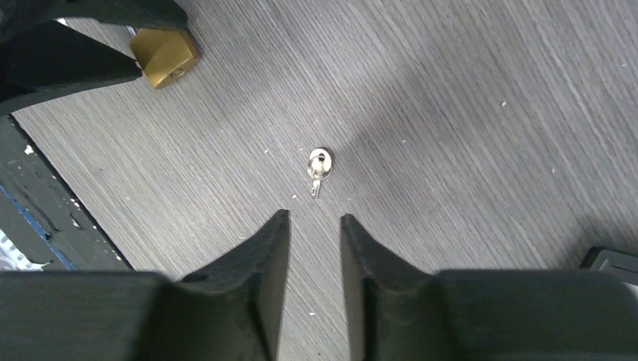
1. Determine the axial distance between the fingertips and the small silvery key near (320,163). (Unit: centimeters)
The small silvery key near (320,163): 5.5 centimeters.
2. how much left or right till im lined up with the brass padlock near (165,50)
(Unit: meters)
About 0.090 meters to the left, I think.
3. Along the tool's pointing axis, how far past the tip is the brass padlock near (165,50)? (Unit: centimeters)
That'd be 10.0 centimeters.
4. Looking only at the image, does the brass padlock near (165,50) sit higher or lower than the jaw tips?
In the image, the brass padlock near (165,50) appears higher than the jaw tips.
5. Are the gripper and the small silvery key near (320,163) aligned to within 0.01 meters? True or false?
false
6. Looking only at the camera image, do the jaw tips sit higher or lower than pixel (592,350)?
The jaw tips are higher in the camera image.
